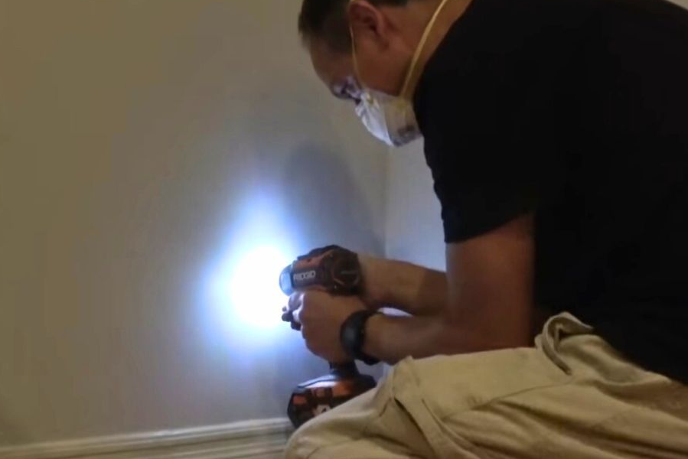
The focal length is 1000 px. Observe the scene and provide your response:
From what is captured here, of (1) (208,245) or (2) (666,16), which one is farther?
(1) (208,245)

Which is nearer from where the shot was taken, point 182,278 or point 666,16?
point 666,16

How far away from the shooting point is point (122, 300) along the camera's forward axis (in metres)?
1.69

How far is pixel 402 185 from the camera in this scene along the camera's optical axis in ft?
7.14

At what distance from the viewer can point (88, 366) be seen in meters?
1.64

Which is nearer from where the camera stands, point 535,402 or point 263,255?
point 535,402

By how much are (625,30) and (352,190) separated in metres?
0.88

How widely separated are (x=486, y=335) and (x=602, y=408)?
183mm

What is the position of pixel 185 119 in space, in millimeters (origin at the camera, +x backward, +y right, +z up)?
(-1788, -285, 197)

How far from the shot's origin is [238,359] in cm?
187

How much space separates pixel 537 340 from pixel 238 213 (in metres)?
0.72

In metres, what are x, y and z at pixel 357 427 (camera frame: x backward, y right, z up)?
(-1.37, 0.02, -0.27)

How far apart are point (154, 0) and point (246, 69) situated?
0.23 metres

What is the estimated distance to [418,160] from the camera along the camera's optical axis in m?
2.14

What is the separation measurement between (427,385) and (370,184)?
906 millimetres

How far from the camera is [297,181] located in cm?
199

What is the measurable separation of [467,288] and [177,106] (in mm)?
702

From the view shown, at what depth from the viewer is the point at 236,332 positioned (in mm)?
1859

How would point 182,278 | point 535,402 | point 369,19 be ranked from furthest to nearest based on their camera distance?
point 182,278, point 369,19, point 535,402

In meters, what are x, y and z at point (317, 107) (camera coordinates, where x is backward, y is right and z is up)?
(-2.04, -0.05, 0.25)

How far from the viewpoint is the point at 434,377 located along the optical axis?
1.31m

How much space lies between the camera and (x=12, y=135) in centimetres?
155

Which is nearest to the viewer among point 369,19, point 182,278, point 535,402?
point 535,402
